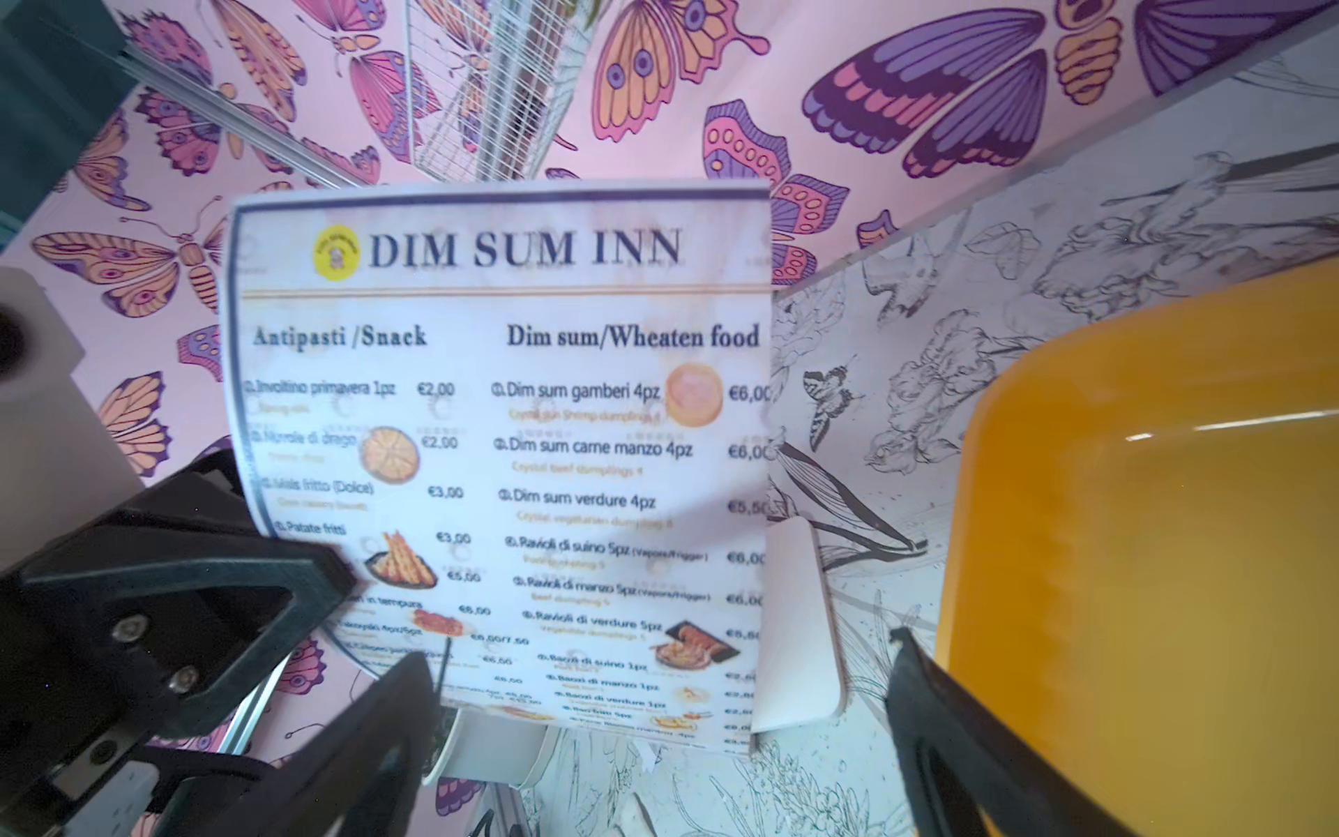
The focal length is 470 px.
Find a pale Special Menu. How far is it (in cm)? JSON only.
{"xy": [495, 356], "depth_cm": 10.8}
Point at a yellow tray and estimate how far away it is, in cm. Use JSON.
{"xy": [1141, 626], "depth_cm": 21.1}
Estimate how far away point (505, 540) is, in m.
0.124
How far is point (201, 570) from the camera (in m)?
0.130
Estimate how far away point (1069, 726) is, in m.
0.217
